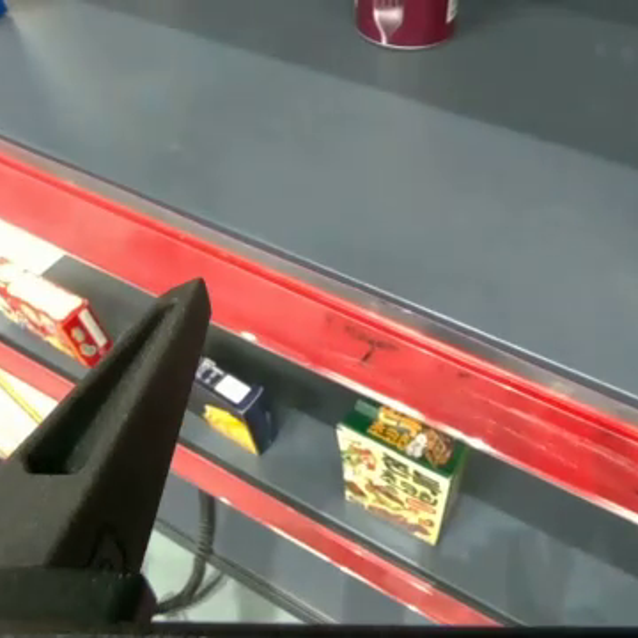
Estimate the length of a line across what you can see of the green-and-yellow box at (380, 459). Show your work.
Actual size ~ 11.3 cm
Edges: (337, 436), (454, 498)
Size in the image = sqrt((454 - 337)**2 + (498 - 436)**2) = 132 px
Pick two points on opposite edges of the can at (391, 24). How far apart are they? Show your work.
Actual size ~ 6.0 cm
Edges: (357, 24), (452, 24)
Size in the image = 452 - 357 = 95 px
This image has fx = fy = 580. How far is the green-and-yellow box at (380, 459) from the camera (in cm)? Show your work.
Depth = focal length * actual size / size in the image = 580 * 11.3 / 132 = 49.7 cm
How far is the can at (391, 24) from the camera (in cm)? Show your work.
Depth = focal length * actual size / size in the image = 580 * 6.0 / 95 = 36.6 cm
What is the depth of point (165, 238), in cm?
27.8
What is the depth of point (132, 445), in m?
0.085
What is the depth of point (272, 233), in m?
0.272
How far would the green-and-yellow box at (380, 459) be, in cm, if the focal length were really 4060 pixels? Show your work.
Depth = focal length * actual size / size in the image = 4060 * 11.3 / 132 = 347.6 cm
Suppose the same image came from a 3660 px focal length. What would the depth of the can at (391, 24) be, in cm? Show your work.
Depth = focal length * actual size / size in the image = 3660 * 6.0 / 95 = 231.2 cm
